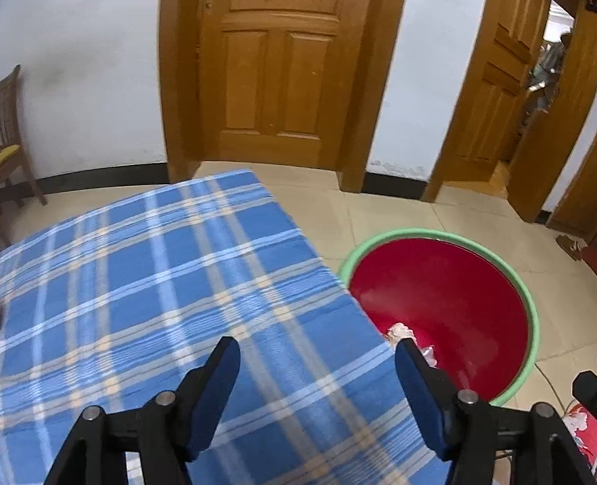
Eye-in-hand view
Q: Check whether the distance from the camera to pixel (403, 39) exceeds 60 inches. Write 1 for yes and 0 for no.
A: 0
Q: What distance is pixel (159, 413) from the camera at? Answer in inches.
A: 2.4 inches
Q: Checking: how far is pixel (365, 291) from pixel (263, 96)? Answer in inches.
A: 49.7 inches
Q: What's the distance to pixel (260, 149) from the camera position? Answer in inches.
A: 58.5 inches
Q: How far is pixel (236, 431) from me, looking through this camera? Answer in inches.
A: 5.8 inches
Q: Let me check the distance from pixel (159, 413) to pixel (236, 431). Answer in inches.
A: 4.5 inches
